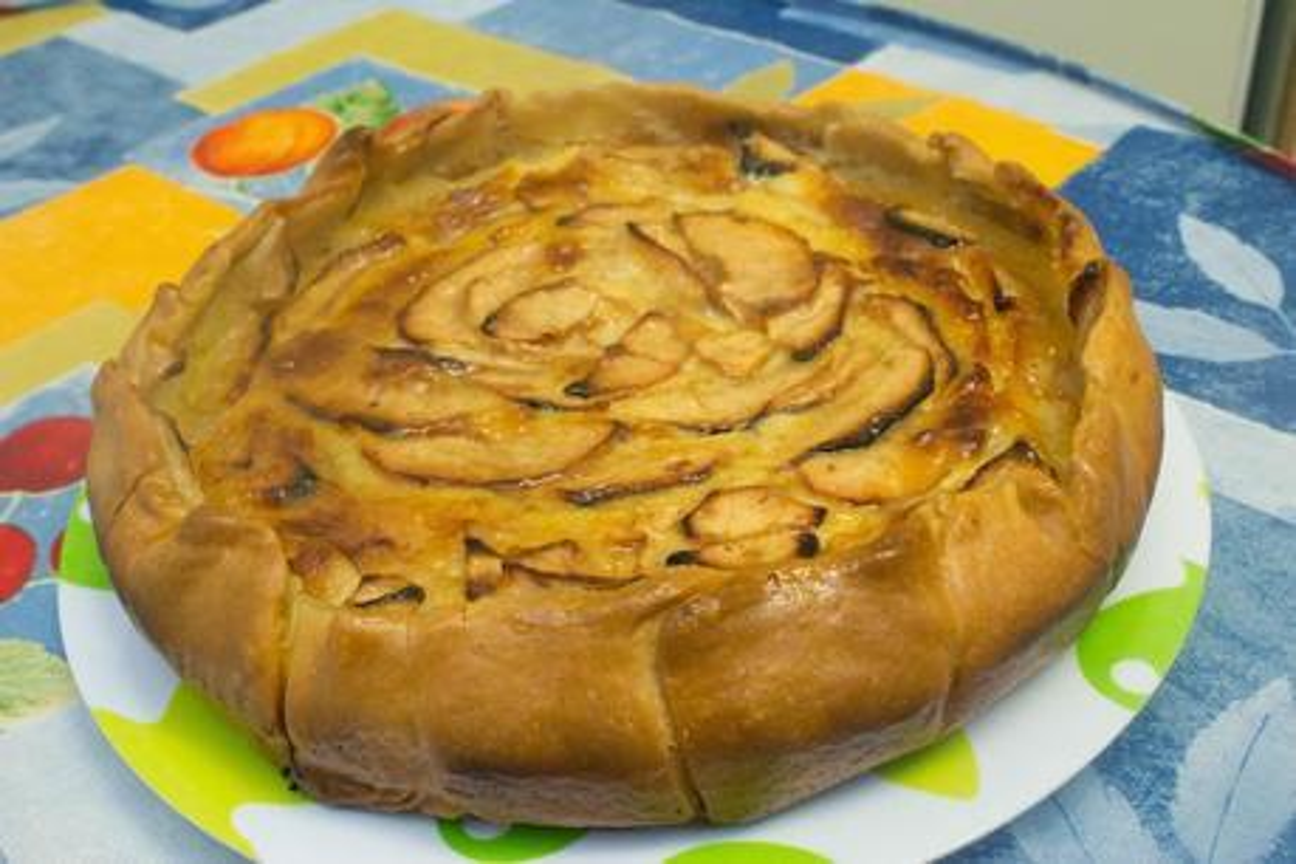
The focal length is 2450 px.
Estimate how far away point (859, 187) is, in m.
0.719
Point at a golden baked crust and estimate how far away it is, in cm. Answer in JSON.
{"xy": [625, 458], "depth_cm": 62.2}
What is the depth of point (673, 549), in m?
0.596
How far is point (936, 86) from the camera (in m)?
0.871
